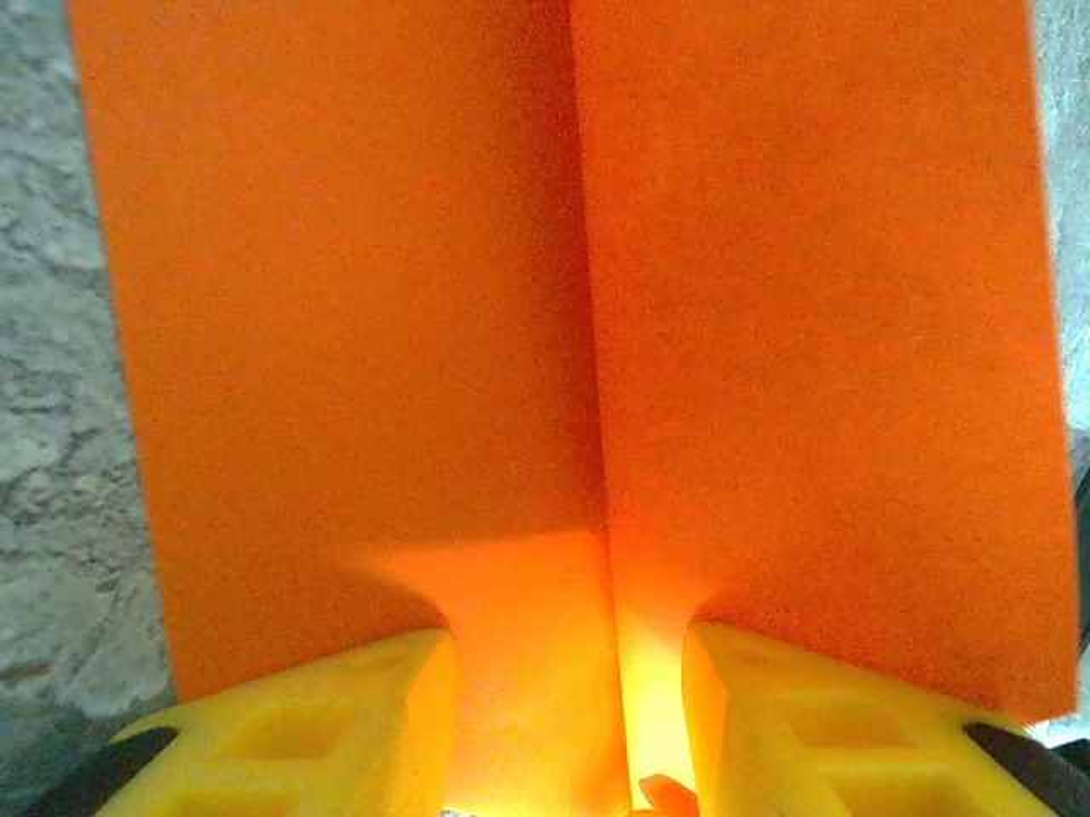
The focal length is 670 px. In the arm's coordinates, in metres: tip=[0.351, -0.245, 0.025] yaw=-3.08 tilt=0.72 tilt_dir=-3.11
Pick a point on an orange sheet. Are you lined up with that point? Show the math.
Orange sheet: pixel (830, 383)
Spot straight below the gripper: (540, 641)
Error right in the picture ≈ 0.018 m
Error up in the picture ≈ 0.044 m
Picture right, in the arm's axes = (cos(yaw), sin(yaw)) = (cos(-3.08), sin(-3.08)) = (-0.998, -0.062)
Picture up, in the arm's axes = (-sin(yaw), cos(yaw)) = (0.062, -0.998)
Move = error right × picture right + error up × picture up = 0.018 × (-0.998, -0.062) + 0.044 × (0.062, -0.998) = (-0.015, -0.045) m
Goal = tip + move = (0.351, -0.245) + (-0.015, -0.045) = (0.336, -0.290) m
Length of the move = √((-0.015)² + (-0.045)²) = 0.047 m
Lined up (within 0.02 m)? 0.047 ≥ 0.02, so no
